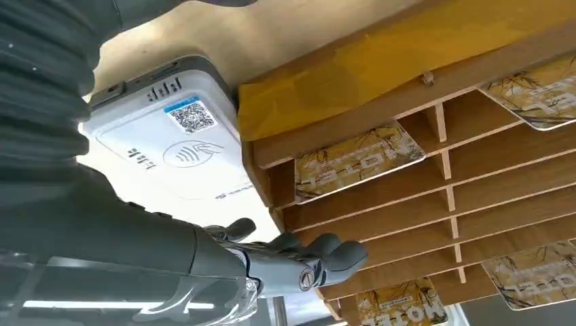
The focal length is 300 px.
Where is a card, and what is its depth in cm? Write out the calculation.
Location: (532, 274)
Endpoints: (527, 250), (540, 306)
Size in pixels = sqrt((540 - 527)^2 + (306 - 250)^2) = 57 px
Physical size ≈ 3.6 cm
Distance from the camera = focal length * physical size / size in pixels = 300 * 3.6 / 57 = 18.9 cm
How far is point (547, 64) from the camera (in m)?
0.126
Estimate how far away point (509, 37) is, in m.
0.137
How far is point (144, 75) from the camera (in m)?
0.165
